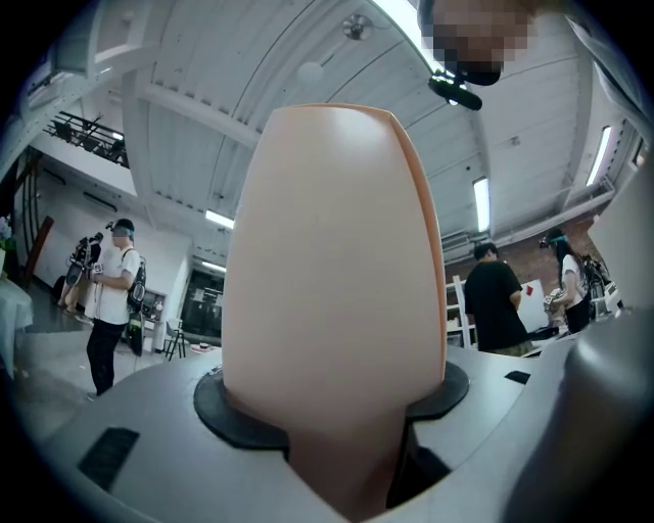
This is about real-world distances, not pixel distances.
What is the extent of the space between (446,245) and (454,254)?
55.6cm

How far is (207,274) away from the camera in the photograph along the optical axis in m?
4.41

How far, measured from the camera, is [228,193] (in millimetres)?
2034

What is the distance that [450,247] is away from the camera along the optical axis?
2.62m

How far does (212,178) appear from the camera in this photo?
68.73 inches

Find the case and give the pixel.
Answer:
(332, 296)

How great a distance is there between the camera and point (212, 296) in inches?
169.89

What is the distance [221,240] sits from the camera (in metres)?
3.23

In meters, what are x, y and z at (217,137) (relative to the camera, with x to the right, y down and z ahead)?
(-1.302, -1.433, 1.254)

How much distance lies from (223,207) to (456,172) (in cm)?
359.3

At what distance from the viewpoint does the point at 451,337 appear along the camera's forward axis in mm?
2278

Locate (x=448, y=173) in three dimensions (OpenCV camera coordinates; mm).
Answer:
(1536, -1154, 1566)

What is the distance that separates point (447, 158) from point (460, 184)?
0.53 meters

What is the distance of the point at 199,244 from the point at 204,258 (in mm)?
640

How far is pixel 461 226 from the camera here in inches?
95.94
